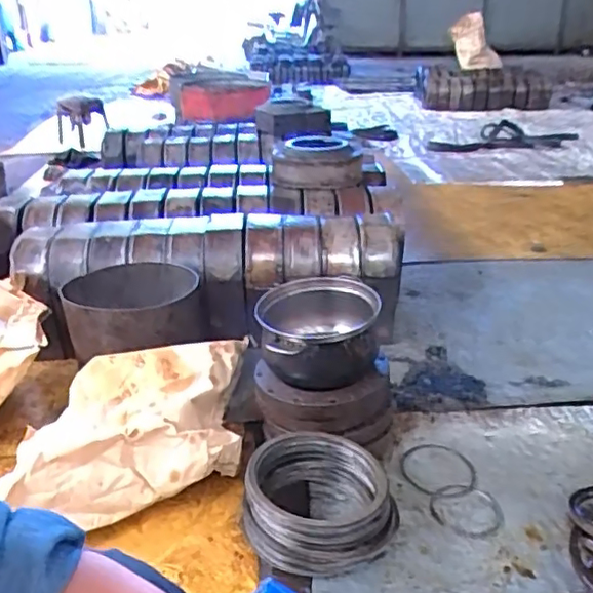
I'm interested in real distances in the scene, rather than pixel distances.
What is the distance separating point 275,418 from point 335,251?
0.514 metres

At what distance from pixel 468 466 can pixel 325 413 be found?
0.954ft

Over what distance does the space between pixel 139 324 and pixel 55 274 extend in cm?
42.6

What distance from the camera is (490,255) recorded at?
219.2 cm

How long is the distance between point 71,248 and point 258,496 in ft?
2.983

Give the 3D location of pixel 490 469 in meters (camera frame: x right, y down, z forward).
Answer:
(0.345, 0.307, 1.103)

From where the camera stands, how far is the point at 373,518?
87.5cm

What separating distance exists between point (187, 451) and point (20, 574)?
2.310 feet

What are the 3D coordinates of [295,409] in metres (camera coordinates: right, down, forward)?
(-0.001, 0.191, 1.049)

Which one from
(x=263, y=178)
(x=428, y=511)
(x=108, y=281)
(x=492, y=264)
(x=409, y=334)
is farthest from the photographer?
(x=263, y=178)

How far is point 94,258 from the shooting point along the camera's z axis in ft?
4.969

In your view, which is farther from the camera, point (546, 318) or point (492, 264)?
point (492, 264)

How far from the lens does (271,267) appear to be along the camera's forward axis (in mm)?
1488

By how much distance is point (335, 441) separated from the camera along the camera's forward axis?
1.008m

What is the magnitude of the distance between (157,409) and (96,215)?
0.973 meters

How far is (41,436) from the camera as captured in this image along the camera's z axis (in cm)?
119.8

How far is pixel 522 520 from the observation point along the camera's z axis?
1.012m

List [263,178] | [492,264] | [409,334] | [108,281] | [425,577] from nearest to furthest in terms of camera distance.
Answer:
[425,577], [108,281], [409,334], [492,264], [263,178]

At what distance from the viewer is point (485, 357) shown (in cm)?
155.2

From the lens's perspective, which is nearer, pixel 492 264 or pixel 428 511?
pixel 428 511

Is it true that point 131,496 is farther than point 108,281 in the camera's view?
No

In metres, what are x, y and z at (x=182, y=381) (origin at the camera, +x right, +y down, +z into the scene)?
(-0.201, 0.149, 1.095)

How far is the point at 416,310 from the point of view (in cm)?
176.5
